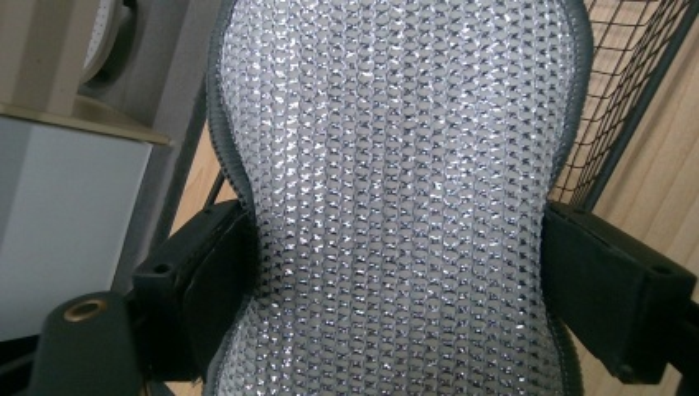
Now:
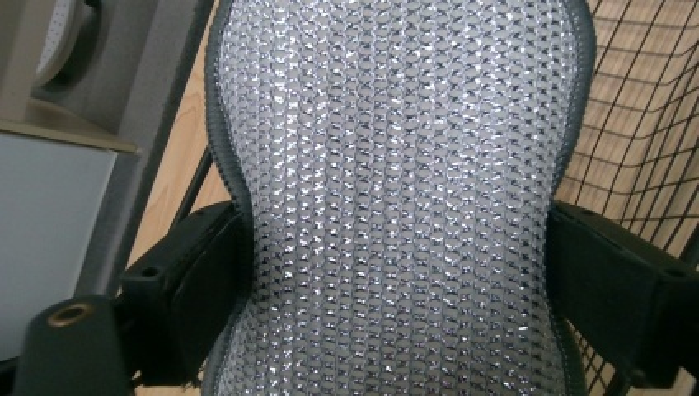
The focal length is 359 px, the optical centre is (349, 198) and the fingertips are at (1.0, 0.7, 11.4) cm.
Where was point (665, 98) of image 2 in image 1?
[617, 84]
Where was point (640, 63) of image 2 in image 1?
[601, 56]
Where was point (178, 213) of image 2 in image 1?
[207, 202]
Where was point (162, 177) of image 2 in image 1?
[198, 162]
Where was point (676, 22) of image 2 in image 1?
[631, 21]
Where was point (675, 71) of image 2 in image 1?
[628, 62]
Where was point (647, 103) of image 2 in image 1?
[604, 90]
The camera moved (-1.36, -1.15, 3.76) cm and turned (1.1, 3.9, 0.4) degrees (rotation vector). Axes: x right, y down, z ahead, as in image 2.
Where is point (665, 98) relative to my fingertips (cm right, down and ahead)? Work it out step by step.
Match in image 1: (617, 84)
Lens distortion: small
With the camera's turn undone = (617, 84) rotated by (-1.1, -3.9, -0.4) degrees = (579, 95)
Disparity in x = 579 - 665 = -86 px
Pixels from centre = 579 - 349 = 230 px
Depth = (focal length * move right - pixels from centre * move ahead) / disparity = (359 * (-1.36) - 230 * 3.76) / (-86) = (-488.24 - 864.8) / (-86) = -1353.04 / (-86) = 15.7 cm
Right of the camera = (x - centre x) * depth / focal length = (665 - 349) * 15.7 / 359 = 13.8 cm
Down from the camera = (y - centre y) * depth / focal length = (98 - 198) * 15.7 / 359 = -4.4 cm
Offset = (right, down, depth) - fingertips = (13.8, -4.4, 15.7) - (1.0, 0.7, 11.4) = (12.8, -5.1, 4.3) cm
Between the fingers? no
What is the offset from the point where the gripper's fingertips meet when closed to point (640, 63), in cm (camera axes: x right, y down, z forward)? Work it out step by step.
Match in image 1: (601, 56)
Lens distortion: small
With the camera's turn undone = (601, 56) rotated by (-1.1, -3.9, -0.4) degrees = (564, 68)
Disparity in x = 564 - 640 = -76 px
Pixels from centre = 564 - 349 = 215 px
Depth = (focal length * move right - pixels from centre * move ahead) / disparity = (359 * (-1.36) - 215 * 3.76) / (-76) = (-488.24 - 808.4) / (-76) = -1296.64 / (-76) = 17.1 cm
Right of the camera ≈ 14.0 cm
Down from the camera ≈ -6.5 cm
Offset = (right, down, depth) - fingertips = (14.0, -6.5, 17.1) - (1.0, 0.7, 11.4) = (13.0, -7.2, 5.7) cm
Between the fingers? no
